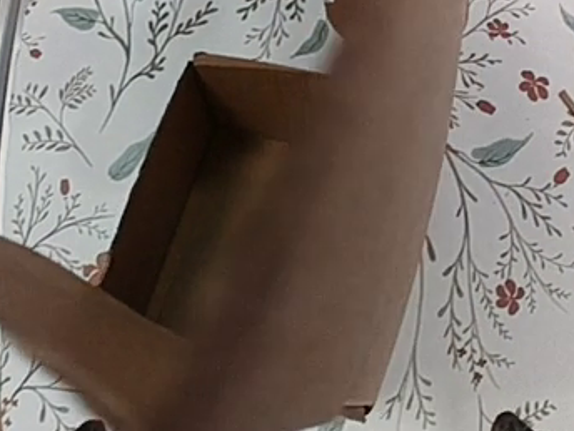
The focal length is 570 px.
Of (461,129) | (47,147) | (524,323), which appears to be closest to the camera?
(524,323)

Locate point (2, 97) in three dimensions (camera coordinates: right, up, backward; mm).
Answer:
(-162, 64, -291)

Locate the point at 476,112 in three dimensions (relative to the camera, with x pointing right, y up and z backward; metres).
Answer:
(0.090, 0.048, -0.258)

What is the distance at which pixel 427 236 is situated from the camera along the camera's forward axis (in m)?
0.24

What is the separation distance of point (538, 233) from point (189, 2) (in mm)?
215

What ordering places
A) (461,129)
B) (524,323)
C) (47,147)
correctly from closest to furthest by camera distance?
(524,323)
(461,129)
(47,147)

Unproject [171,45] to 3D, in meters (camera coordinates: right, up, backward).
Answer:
(-0.061, 0.088, -0.286)

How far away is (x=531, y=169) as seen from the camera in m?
0.25

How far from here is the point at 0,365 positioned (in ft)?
0.82

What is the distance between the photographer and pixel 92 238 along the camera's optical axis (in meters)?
0.26

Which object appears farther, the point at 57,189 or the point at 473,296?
the point at 57,189

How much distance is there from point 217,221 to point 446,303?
10.6 centimetres

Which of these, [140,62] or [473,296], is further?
[140,62]

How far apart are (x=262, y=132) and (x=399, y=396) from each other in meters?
0.13

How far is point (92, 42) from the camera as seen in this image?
0.29 metres

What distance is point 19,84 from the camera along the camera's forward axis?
0.29 metres

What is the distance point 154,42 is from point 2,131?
0.10 m

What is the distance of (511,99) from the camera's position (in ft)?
0.85

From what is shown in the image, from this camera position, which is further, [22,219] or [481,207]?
[22,219]

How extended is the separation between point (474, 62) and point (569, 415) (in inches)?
6.80

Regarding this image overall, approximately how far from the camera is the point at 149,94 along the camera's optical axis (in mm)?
279

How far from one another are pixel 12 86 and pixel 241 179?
0.496 ft

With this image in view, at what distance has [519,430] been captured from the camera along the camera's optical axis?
0.09 metres
